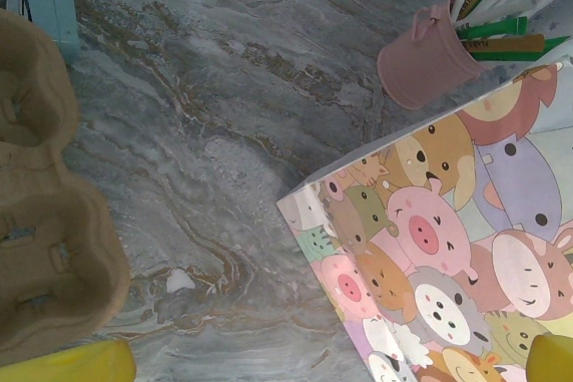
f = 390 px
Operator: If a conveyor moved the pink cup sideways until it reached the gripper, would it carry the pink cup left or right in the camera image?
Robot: Left
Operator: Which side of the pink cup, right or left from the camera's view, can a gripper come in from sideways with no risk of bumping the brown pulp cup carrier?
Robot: Right
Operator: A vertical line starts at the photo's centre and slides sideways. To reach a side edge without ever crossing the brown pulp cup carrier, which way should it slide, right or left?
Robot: Right
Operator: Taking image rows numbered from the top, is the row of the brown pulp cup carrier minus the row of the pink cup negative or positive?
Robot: Positive
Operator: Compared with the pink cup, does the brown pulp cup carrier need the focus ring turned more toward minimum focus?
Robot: Yes
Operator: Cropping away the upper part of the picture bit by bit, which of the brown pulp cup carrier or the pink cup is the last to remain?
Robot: The brown pulp cup carrier
